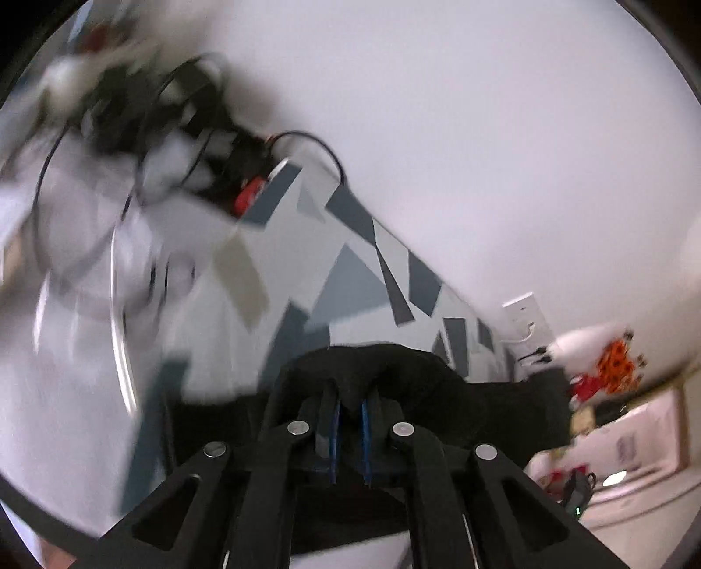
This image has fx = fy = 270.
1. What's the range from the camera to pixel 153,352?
Around 14.3 centimeters.
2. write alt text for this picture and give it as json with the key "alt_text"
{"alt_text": "wrist camera view of a robot gripper over a black cloth on a grey and white geometric patterned surface beside a white wall"}
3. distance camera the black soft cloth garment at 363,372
Depth: 11.1 centimeters.
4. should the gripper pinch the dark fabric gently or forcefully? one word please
gently
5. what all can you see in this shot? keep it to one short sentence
a black cloth on a surface with a geometric pattern, some dark cables, a white wall with an outlet, something orange and red off to the side, and the gripper's fingers.
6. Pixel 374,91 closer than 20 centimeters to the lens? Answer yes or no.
no
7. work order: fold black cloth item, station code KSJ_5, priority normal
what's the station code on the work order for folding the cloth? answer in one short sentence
the station code is KSJ_5.
